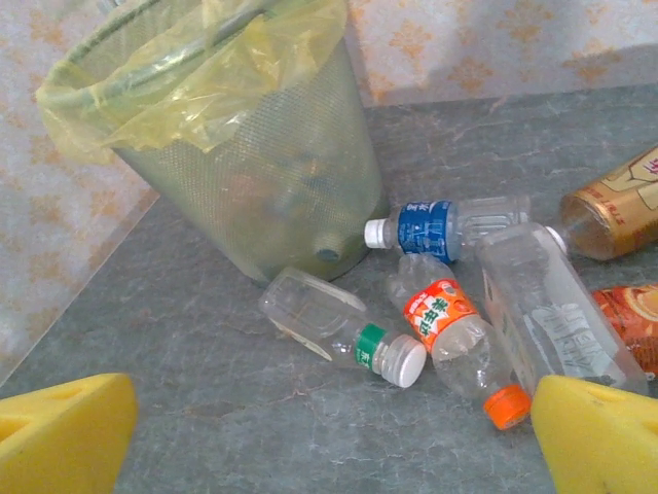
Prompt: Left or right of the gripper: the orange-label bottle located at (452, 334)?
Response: right

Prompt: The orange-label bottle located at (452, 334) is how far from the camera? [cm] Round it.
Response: 30

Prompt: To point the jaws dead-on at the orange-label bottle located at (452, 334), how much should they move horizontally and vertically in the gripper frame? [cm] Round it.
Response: 9 to the right and 12 down

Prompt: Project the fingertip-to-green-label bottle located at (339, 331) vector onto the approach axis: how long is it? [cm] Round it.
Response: 21

